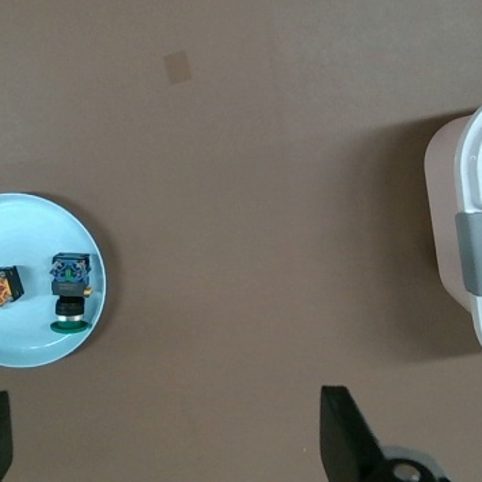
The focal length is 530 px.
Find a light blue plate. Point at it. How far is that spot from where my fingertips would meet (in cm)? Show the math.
Where the fingertips would meet: pixel (169, 398), depth ≈ 16.4 cm
Light blue plate: pixel (3, 229), depth ≈ 55.0 cm
Forward = object depth - fingertip depth = 55.0 - 16.4 = 38.6 cm
Right of the fingertips ≈ -19.8 cm
Down from the fingertips ≈ -3.2 cm
Straight-line distance = sqrt(forward^2 + right^2 + down^2) = sqrt(38.6^2 + (-19.8)^2 + (-3.2)^2) = 43.5 cm
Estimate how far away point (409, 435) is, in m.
0.571
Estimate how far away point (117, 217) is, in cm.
54.8
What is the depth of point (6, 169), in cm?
54.4
